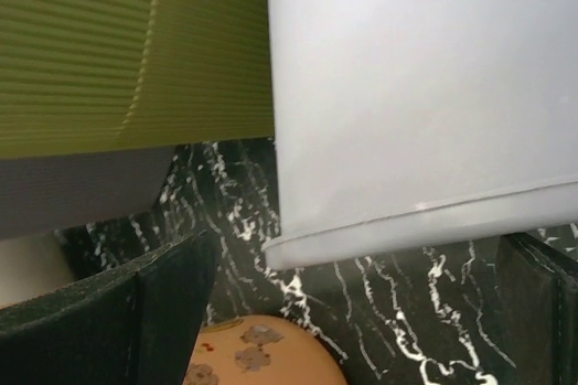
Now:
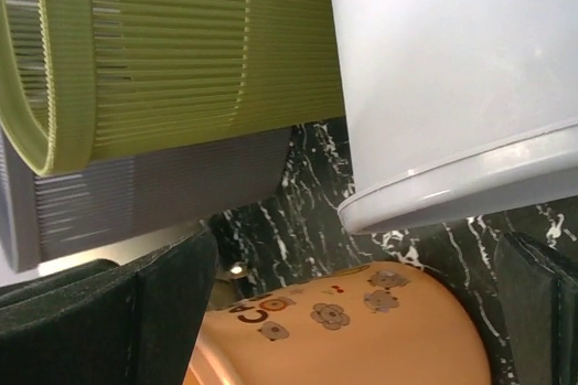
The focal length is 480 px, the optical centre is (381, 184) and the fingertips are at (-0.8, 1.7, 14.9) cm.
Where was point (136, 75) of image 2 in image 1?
[2, 75]
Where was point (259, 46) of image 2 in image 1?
[161, 61]
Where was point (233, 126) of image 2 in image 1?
[119, 139]
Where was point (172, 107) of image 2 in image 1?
[49, 114]
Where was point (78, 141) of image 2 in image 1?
out of view
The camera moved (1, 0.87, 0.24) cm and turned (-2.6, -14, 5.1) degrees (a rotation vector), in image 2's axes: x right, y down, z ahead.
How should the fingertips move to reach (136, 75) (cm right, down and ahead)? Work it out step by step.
In image 1: (2, 75)
Lens distortion: small, but the parallax is too slight for a reliable depth
Depth by eye ~ 24.6 cm
Right of the camera = (x - centre x) * depth / focal length = (136 - 381) * 24.6 / 480 = -12.6 cm
Down from the camera = (y - centre y) * depth / focal length = (75 - 184) * 24.6 / 480 = -5.6 cm
Offset = (right, down, depth) - fingertips = (-12.6, -5.6, 24.6) - (-0.8, 1.7, 14.9) = (-11.8, -7.3, 9.7) cm
Between the fingers? no
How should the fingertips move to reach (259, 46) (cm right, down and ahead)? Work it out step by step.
In image 1: (161, 61)
Lens distortion: small, but the parallax is too slight for a reliable depth
Depth by eye ~ 29.1 cm
Right of the camera = (x - centre x) * depth / focal length = (259 - 381) * 29.1 / 480 = -7.4 cm
Down from the camera = (y - centre y) * depth / focal length = (46 - 184) * 29.1 / 480 = -8.4 cm
Offset = (right, down, depth) - fingertips = (-7.4, -8.4, 29.1) - (-0.8, 1.7, 14.9) = (-6.6, -10.1, 14.2) cm
Between the fingers? no
